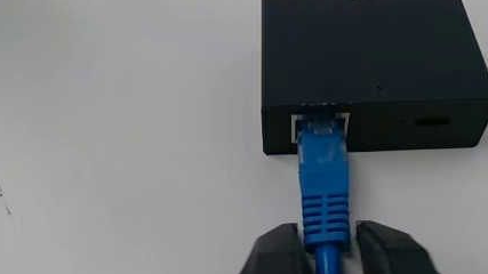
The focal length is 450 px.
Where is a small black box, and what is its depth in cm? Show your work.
Location: (388, 57)
Endpoints: (262, 73), (485, 64)
Size in pixels = sqrt((485 - 262)**2 + (73 - 64)**2) = 223 px
Real size ~ 5.8 cm
Distance from the camera = focal length * real size / size in pixels = 450 * 5.8 / 223 = 11.7 cm
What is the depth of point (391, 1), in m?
0.13
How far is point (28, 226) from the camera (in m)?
0.12
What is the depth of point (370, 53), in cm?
11.8
